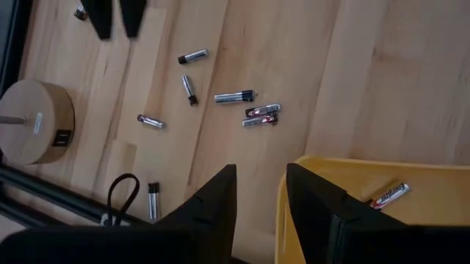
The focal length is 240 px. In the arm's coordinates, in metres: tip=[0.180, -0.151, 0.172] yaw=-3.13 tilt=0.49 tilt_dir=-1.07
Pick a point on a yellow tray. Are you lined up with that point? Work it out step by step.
Yellow tray: at (435, 204)
Where the gripper would land: (282, 161)
Error right in the picture ≈ 0.151 m
Error up in the picture ≈ -0.043 m
Picture right, in the arm's axes = (cos(yaw), sin(yaw)) = (cos(-3.13), sin(-3.13)) = (-1.000, -0.012)
Picture up, in the arm's axes = (-sin(yaw), cos(yaw)) = (0.012, -1.000)
Move = error right × picture right + error up × picture up = 0.151 × (-1.000, -0.012) + (-0.043) × (0.012, -1.000) = (-0.152, 0.041) m
New position = tip + move = (0.180, -0.151) + (-0.152, 0.041) = (0.028, -0.110) m
Distance to move = √((-0.152)² + 0.041²) = 0.157 m
Lined up (within 0.02 m)? 0.157 ≥ 0.02, so no
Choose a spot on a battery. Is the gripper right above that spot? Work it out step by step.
Battery: at (245, 95)
Where the gripper would land: (282, 161)
Error right in the picture ≈ -0.042 m
Error up in the picture ≈ 0.079 m
Picture right, in the arm's axes = (cos(yaw), sin(yaw)) = (cos(-3.13), sin(-3.13)) = (-1.000, -0.012)
Picture up, in the arm's axes = (-sin(yaw), cos(yaw)) = (0.012, -1.000)
Move = error right × picture right + error up × picture up = -0.042 × (-1.000, -0.012) + 0.079 × (0.012, -1.000) = (0.043, -0.078) m
New position = tip + move = (0.180, -0.151) + (0.043, -0.078) = (0.223, -0.229) m
Distance to move = √(0.043² + (-0.078)²) = 0.089 m
Lined up (within 0.02 m)? 0.089 ≥ 0.02, so no
